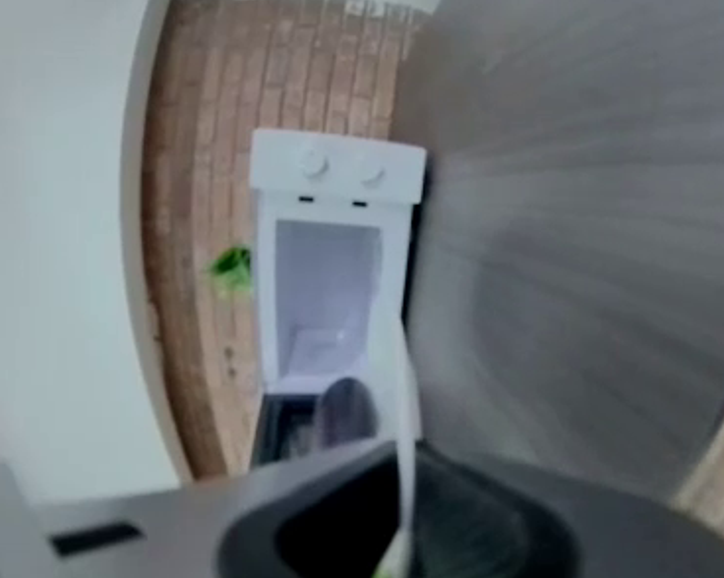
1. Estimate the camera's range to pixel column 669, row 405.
about 84 millimeters
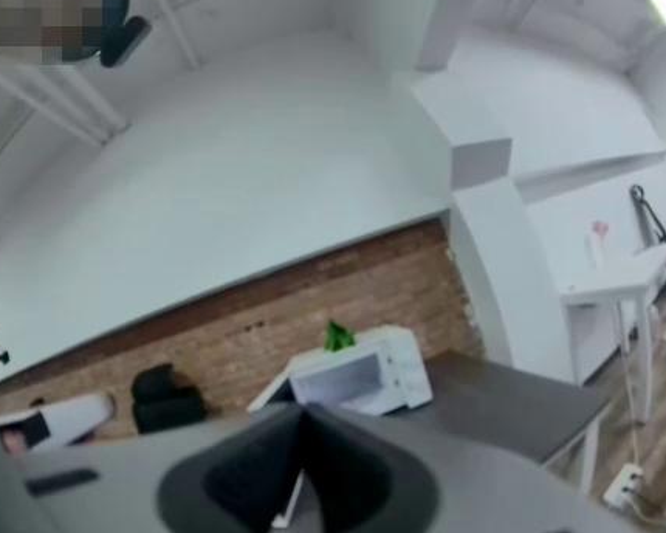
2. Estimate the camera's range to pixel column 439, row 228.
about 1231 millimeters
